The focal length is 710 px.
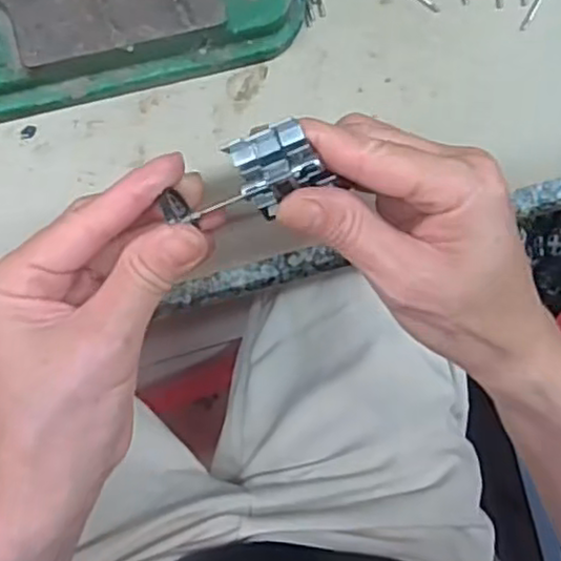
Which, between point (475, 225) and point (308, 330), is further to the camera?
point (308, 330)

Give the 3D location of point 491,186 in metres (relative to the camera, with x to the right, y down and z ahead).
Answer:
(0.072, -0.032, 0.245)

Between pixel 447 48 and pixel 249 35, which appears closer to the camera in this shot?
pixel 249 35

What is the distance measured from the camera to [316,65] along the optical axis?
0.33m

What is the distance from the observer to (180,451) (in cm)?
53.2

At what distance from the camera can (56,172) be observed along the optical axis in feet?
1.02

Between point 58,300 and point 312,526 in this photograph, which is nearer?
point 58,300

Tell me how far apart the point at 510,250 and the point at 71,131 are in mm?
190

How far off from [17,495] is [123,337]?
0.06m

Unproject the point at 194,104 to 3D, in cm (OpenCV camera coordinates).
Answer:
(-3.9, -8.0, 31.9)

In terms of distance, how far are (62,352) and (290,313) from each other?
1.078 feet

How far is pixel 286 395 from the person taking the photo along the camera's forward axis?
0.53 m

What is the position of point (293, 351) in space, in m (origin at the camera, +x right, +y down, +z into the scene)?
(0.009, 0.052, 0.545)

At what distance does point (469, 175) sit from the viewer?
246mm

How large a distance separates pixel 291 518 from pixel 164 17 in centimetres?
31.3

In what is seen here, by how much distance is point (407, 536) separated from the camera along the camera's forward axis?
1.572 feet

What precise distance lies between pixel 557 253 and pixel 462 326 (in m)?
0.59

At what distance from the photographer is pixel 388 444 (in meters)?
0.49

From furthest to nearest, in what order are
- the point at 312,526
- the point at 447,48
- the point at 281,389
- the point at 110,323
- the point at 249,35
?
1. the point at 281,389
2. the point at 312,526
3. the point at 447,48
4. the point at 249,35
5. the point at 110,323

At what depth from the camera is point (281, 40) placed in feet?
1.03

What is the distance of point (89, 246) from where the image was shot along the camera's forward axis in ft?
0.82

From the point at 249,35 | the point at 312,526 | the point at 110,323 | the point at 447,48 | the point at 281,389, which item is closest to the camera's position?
the point at 110,323

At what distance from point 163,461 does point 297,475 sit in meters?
0.10
